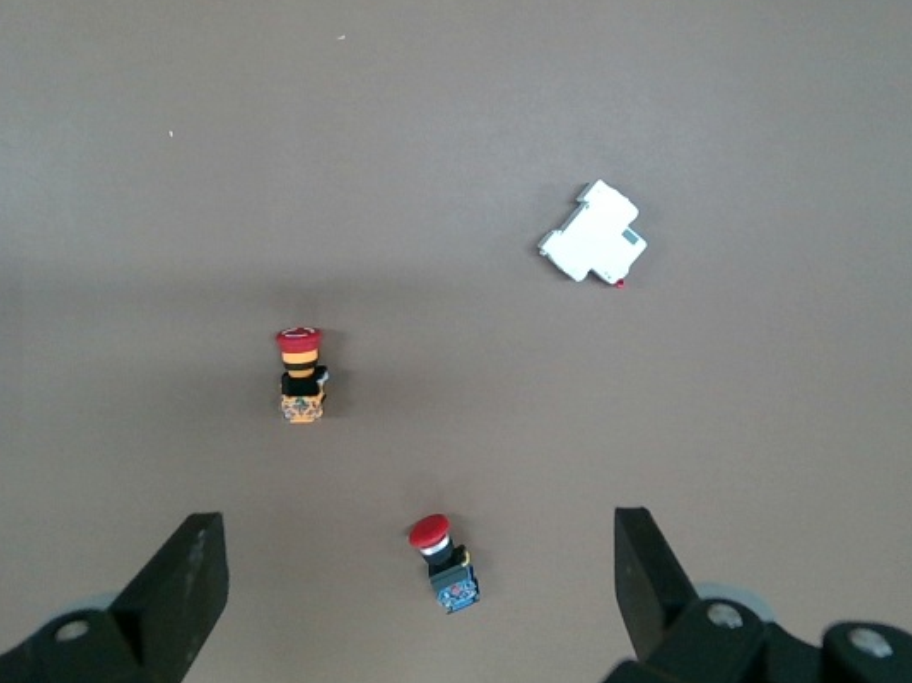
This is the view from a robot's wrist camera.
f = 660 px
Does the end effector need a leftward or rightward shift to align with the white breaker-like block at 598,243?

Aligning the TCP with the white breaker-like block at 598,243 requires a shift to the right.

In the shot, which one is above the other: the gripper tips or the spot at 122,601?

In the shot, the gripper tips are above the spot at 122,601.

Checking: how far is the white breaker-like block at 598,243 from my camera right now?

The white breaker-like block at 598,243 has a depth from the camera of 541 millimetres.

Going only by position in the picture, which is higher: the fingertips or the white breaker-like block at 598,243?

The white breaker-like block at 598,243 is higher in the picture.

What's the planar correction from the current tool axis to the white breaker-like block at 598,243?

To center the white breaker-like block at 598,243 on the tool axis, the gripper moves 125 millimetres to the right and 46 millimetres up.

